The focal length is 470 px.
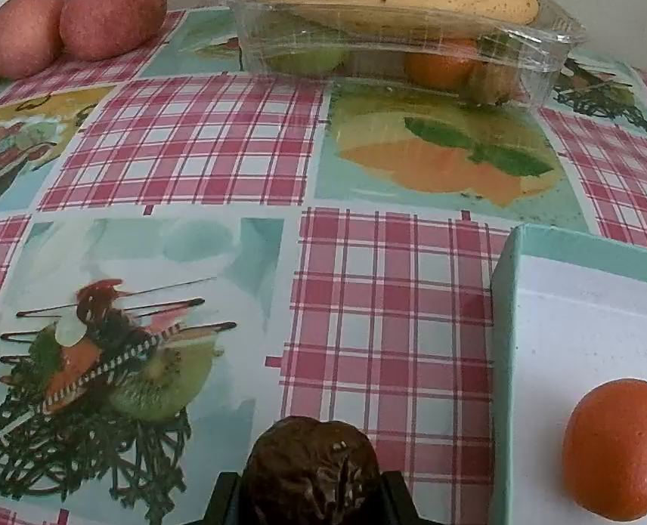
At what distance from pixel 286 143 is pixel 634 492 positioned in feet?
0.598

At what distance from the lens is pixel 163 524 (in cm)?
10.8

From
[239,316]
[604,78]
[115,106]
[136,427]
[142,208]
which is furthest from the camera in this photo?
[604,78]

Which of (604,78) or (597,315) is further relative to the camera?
(604,78)

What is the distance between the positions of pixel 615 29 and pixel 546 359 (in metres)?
0.340

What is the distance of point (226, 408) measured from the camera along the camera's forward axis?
0.131 m

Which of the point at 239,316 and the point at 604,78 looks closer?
the point at 239,316

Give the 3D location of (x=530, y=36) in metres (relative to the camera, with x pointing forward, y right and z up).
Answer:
(0.189, 0.097, 0.114)

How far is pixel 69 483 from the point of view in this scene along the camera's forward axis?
114 millimetres

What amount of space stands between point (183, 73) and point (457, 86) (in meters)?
0.160

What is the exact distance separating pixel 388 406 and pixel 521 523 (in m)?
0.053

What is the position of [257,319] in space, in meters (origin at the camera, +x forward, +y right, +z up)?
(0.150, -0.022, -0.018)

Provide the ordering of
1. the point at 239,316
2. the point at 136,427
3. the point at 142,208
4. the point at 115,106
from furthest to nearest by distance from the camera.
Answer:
1. the point at 115,106
2. the point at 142,208
3. the point at 239,316
4. the point at 136,427

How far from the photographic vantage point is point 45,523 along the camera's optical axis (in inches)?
4.16

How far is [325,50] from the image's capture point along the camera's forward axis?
221 millimetres

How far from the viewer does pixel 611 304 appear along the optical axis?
0.147m

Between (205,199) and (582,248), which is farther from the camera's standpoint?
(205,199)

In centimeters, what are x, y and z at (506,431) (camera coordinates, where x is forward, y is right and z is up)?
(9.8, 4.4, -3.8)

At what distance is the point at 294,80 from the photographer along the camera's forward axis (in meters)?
0.248

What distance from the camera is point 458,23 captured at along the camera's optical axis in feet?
0.644

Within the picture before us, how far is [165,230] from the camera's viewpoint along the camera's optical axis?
17.2cm

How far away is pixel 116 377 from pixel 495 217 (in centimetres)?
15.0

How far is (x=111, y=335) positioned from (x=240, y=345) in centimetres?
4.7
